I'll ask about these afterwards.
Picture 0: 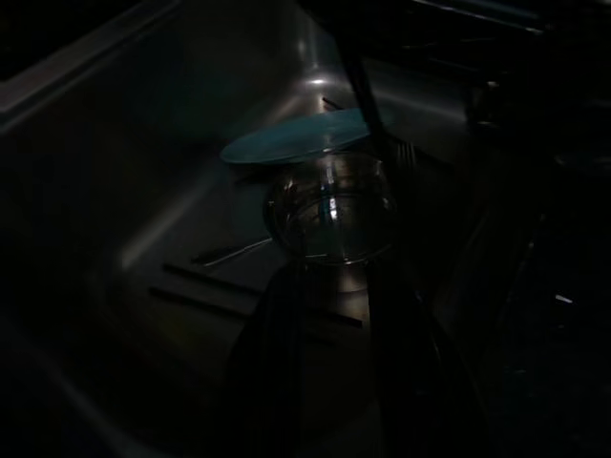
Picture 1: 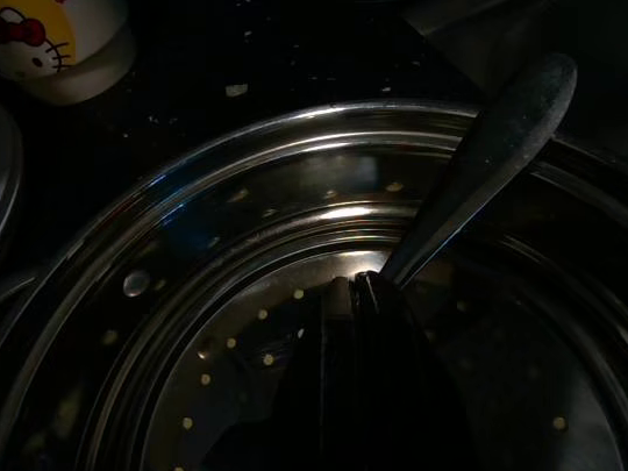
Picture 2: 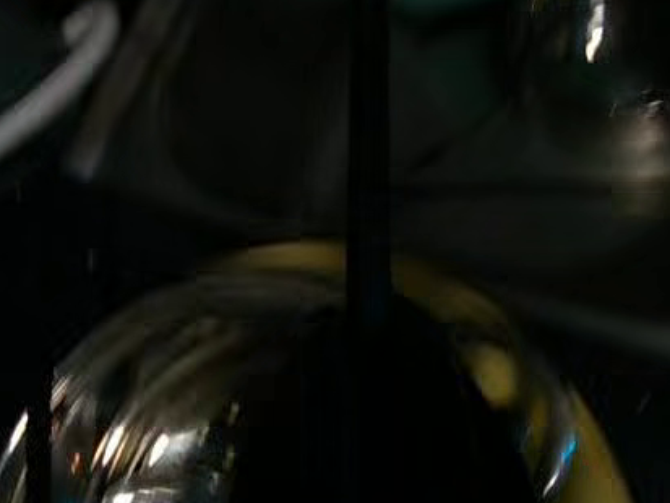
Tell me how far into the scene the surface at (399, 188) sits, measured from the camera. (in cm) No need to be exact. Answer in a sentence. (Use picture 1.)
That's 15 centimeters.
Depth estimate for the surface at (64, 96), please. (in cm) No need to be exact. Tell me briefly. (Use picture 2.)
Depth: 31 centimeters.
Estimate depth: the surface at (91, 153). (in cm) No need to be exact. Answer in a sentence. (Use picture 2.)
The camera is 36 centimeters from the surface at (91, 153).
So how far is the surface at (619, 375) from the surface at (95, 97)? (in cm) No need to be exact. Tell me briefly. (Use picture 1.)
Best guess: 29 centimeters.
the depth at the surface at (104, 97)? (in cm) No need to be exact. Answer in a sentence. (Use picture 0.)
It's about 34 centimeters away.
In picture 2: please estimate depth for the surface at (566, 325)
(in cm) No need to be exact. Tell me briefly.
Depth: 25 centimeters.
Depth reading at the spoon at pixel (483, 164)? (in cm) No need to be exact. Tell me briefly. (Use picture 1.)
11 centimeters from the camera.
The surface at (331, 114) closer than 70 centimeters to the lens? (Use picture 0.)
yes
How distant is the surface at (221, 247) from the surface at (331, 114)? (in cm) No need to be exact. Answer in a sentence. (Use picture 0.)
My estimate is 23 centimeters.
